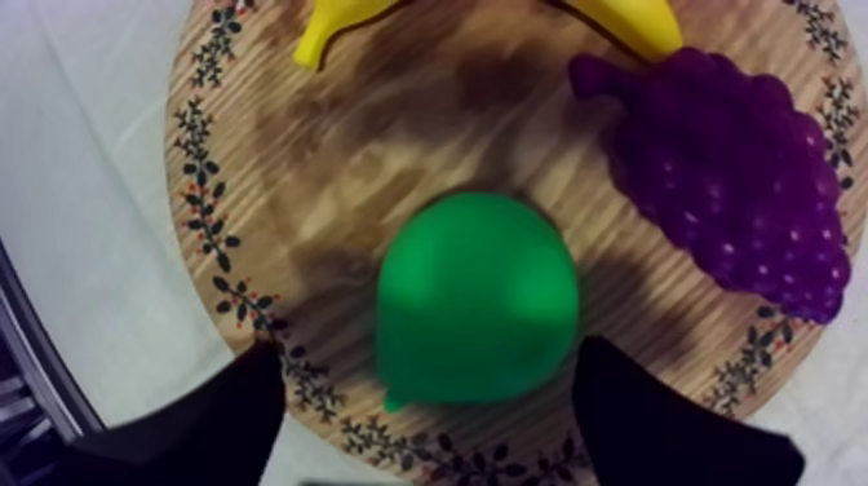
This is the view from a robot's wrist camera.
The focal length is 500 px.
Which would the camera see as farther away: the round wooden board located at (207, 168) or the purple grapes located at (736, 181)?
round wooden board
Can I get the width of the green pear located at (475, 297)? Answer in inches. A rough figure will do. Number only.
2
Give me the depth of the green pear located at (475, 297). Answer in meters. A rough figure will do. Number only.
0.13
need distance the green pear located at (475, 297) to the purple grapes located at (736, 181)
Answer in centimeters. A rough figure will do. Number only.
8
